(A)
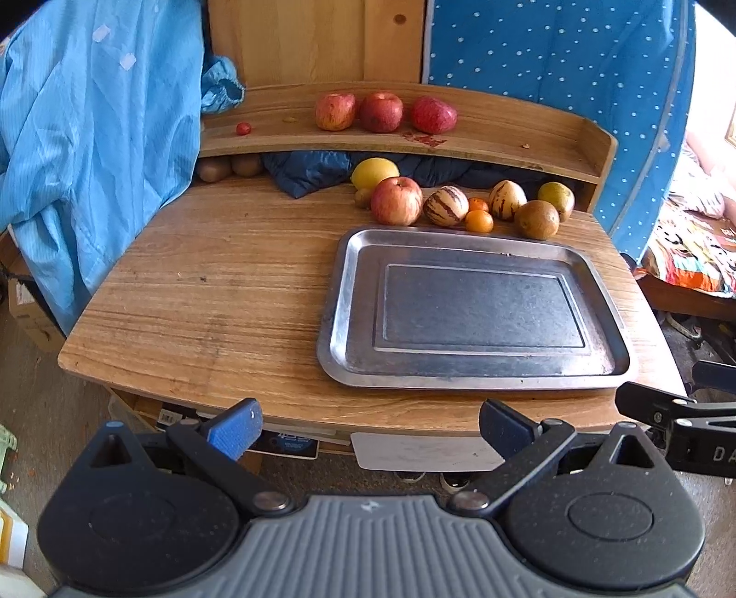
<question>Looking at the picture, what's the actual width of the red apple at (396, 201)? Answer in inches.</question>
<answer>2.4 in</answer>
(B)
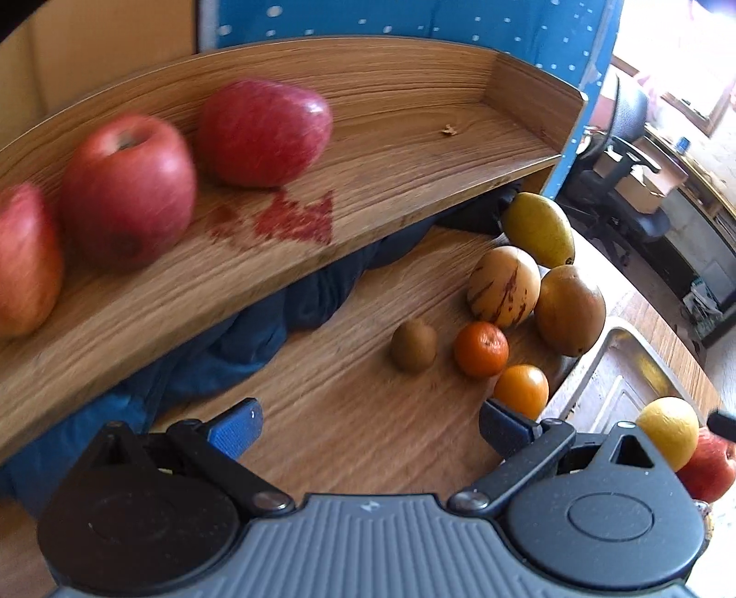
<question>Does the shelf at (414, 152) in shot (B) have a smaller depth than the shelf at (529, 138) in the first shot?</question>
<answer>yes</answer>
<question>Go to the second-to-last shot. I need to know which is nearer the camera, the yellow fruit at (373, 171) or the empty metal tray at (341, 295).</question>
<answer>the empty metal tray</answer>
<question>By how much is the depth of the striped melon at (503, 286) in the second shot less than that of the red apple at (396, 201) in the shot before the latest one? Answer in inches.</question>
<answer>6.9 in</answer>
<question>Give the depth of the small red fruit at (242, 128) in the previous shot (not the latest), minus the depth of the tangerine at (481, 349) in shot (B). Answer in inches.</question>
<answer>10.5 in</answer>
